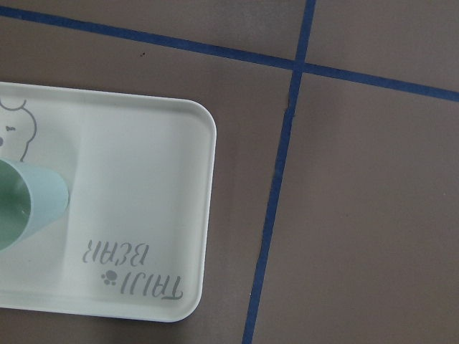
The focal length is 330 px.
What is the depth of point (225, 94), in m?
0.34
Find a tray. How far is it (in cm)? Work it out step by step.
Position in the image: (136, 172)
Endpoints: (90, 315), (109, 93)
Span in pixels = sqrt((109 - 90)^2 + (315 - 93)^2) = 223 px
Actual span: about 22.7 cm
Depth = focal length * actual span / span in pixels = 330 * 22.7 / 223 = 33.6 cm
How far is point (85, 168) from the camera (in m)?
0.34
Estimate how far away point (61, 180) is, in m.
0.33
